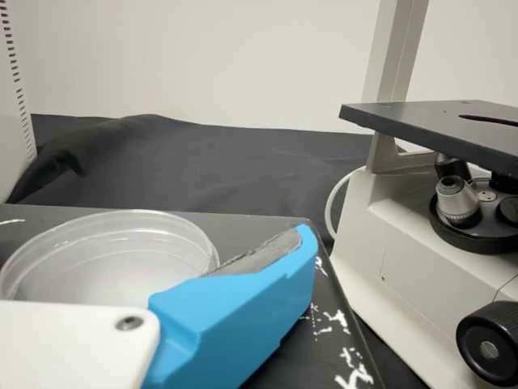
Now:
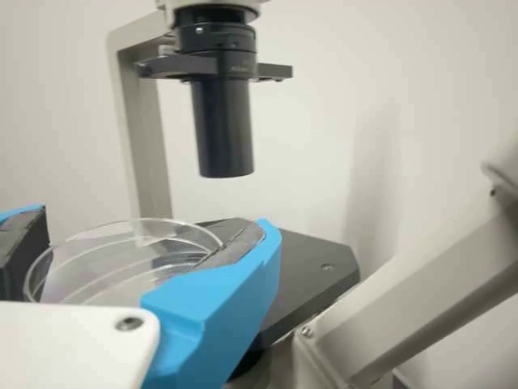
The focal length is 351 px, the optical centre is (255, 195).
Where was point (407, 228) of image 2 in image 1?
out of view
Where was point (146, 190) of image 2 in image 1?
[404, 16]
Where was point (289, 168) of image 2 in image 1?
out of view
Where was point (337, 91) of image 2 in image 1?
out of view
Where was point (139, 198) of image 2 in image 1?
[395, 26]
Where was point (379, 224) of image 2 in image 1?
out of view
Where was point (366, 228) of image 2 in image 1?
out of view
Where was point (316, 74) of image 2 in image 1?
out of view
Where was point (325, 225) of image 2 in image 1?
out of view
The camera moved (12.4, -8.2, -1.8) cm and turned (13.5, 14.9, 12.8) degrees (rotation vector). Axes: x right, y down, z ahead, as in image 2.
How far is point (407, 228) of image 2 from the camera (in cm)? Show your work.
Same point in image 1: out of view, so can't triangulate
Estimated depth: about 42.8 cm
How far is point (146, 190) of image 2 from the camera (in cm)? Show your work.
Same point in image 1: (404, 16)
Lens distortion: small
Corrected for the turn = (404, 16) rotated by (-13.5, -14.9, -12.8) degrees = (269, 103)
Disparity in x = 269 - 146 = 123 px
Pixels from centre = 269 - 255 = 14 px
Depth = (focal length * move right - pixels from centre * move ahead) / disparity = (351 * 12.4 - 14 * (-1.8)) / 123 = (4352.4 - (-25.2)) / 123 = 4377.6 / 123 = 35.6 cm
